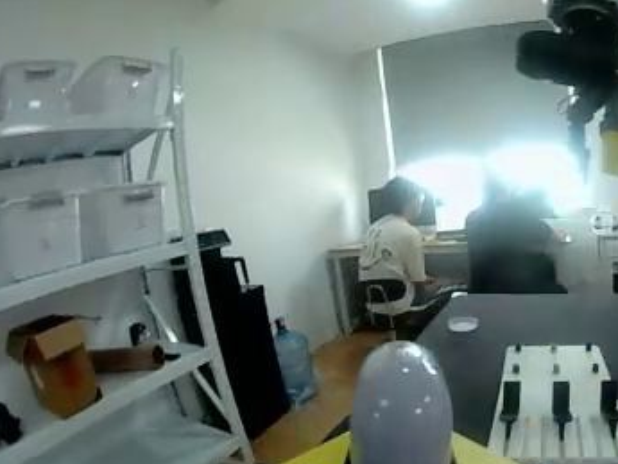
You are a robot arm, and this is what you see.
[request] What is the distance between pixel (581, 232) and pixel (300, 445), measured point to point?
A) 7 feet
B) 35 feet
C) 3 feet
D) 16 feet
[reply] A)
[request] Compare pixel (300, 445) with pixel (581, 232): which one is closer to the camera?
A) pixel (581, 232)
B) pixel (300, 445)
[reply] B)
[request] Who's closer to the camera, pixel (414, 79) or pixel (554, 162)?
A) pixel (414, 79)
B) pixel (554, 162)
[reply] B)
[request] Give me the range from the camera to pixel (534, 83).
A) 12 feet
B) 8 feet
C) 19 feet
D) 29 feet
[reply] B)
